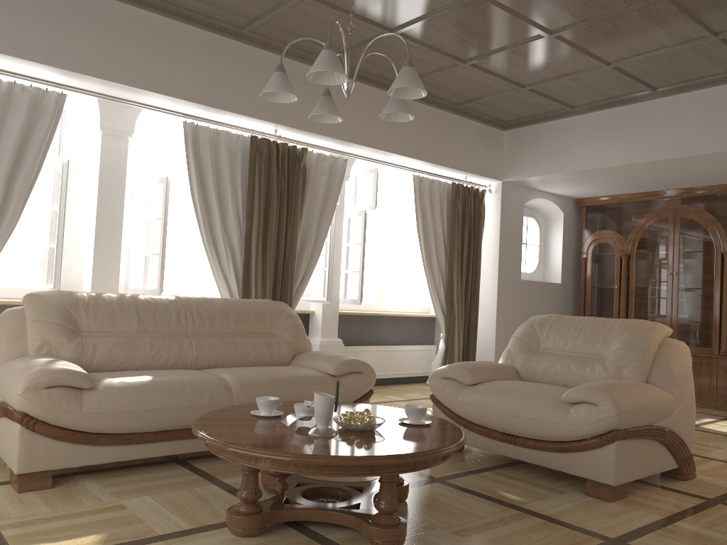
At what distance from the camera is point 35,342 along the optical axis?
3333mm

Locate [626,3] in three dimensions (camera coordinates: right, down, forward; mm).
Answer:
(1672, -1713, 4003)

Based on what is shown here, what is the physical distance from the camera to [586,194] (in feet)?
24.3

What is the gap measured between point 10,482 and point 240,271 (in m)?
2.45

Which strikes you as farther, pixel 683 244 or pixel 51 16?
pixel 683 244

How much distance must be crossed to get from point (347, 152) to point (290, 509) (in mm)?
3706

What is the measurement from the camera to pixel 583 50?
15.6 feet

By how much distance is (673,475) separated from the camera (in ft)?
11.8

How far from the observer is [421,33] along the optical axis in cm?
461

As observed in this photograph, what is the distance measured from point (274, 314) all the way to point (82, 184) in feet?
6.38

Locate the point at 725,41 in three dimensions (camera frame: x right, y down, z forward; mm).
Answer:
(2570, -1642, 4473)

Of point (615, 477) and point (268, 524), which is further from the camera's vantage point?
point (615, 477)

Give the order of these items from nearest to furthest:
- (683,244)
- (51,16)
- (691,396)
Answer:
(691,396) < (51,16) < (683,244)

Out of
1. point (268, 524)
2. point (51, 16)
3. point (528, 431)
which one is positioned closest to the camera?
point (268, 524)

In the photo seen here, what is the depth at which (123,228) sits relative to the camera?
5151 millimetres

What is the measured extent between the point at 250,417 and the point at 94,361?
4.01 ft

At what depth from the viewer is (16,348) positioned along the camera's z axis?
335 centimetres

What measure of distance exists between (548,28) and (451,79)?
1229mm

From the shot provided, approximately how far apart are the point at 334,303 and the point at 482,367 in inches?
93.2

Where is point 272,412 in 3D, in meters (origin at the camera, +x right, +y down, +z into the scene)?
(-0.42, 0.64, 2.89)

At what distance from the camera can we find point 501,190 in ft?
22.6

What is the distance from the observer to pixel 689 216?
673 cm

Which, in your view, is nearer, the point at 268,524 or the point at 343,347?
the point at 268,524
